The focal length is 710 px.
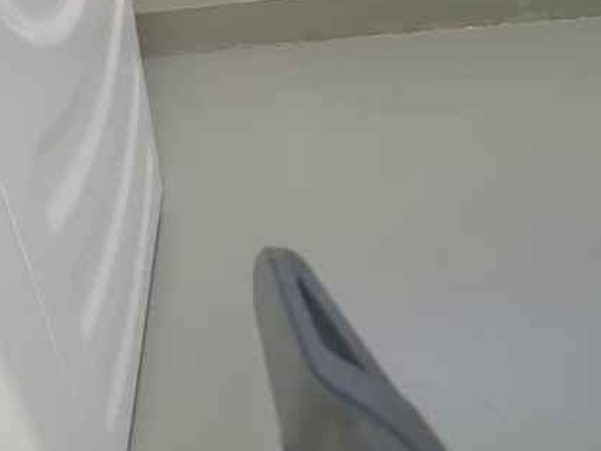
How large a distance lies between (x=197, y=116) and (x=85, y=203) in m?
0.456

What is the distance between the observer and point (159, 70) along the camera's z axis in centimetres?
94.1

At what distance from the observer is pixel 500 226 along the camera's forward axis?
2.354 ft

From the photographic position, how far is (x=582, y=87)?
878 millimetres

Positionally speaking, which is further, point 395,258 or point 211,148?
point 211,148

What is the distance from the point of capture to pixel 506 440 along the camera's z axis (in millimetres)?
558

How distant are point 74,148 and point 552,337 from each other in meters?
0.411

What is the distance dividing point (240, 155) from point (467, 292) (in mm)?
273

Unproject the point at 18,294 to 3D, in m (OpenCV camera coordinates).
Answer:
(-0.123, 0.033, 0.299)

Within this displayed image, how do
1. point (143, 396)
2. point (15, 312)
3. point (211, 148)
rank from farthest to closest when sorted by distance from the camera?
1. point (211, 148)
2. point (143, 396)
3. point (15, 312)

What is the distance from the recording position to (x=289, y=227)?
714 millimetres

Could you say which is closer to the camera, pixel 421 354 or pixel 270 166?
pixel 421 354

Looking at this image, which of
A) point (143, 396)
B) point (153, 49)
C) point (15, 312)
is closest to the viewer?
point (15, 312)

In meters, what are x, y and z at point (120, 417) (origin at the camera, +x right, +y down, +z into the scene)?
(-0.124, 0.137, 0.499)

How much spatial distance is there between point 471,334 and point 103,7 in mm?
385

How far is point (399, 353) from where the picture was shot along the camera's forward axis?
0.611m

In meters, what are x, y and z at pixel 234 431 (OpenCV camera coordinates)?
(-0.050, 0.155, 0.552)

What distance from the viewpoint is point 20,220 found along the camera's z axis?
0.302 metres

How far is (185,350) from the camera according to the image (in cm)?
60.1

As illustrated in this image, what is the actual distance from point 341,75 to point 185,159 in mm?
242

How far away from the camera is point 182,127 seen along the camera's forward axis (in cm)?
83.9

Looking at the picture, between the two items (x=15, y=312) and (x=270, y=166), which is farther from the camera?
(x=270, y=166)

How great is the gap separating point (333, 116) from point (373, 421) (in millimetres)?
781
